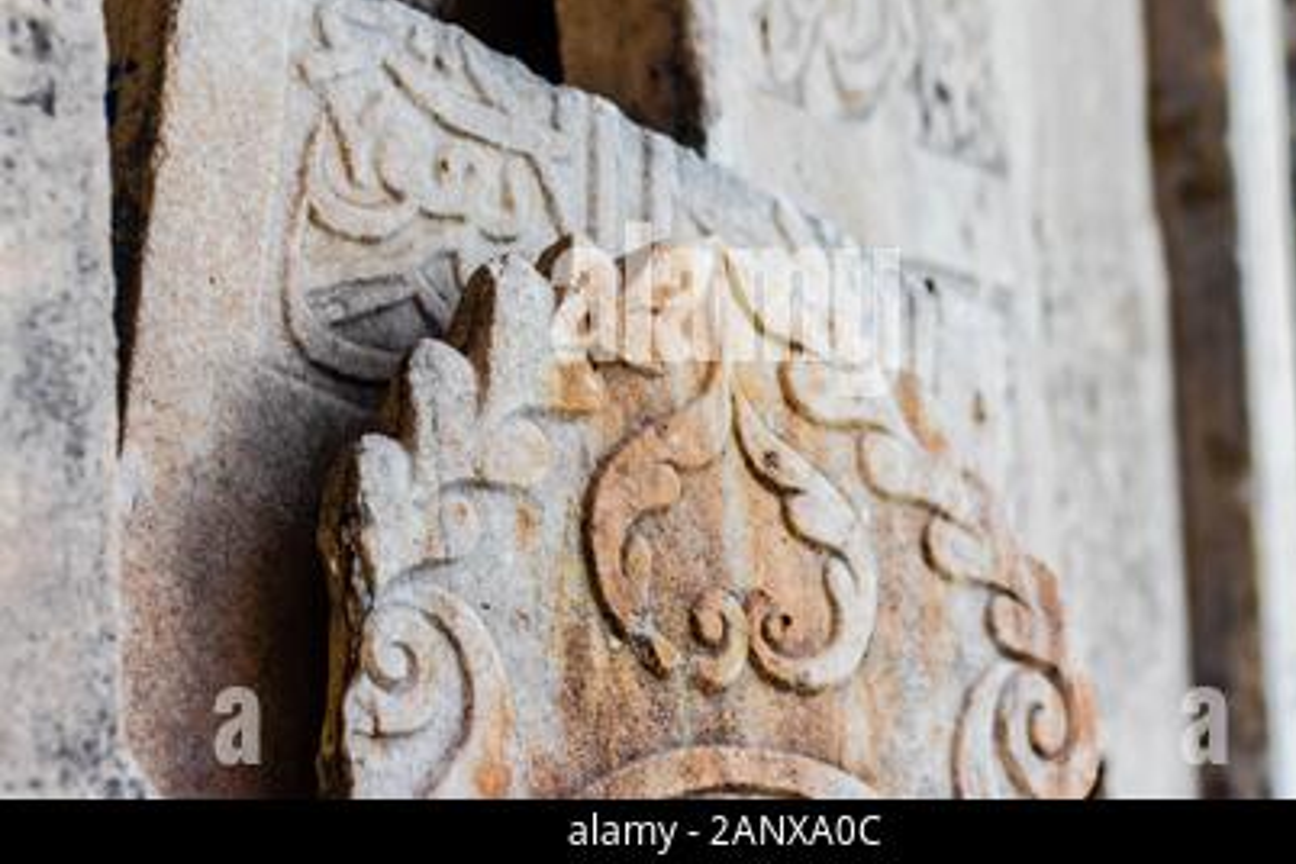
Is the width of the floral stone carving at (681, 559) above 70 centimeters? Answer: nope
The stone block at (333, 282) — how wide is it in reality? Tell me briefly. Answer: In reality, the stone block at (333, 282) is 47 centimeters wide.
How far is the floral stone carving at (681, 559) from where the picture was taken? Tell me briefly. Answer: In camera coordinates, the floral stone carving at (681, 559) has a depth of 177 centimeters.
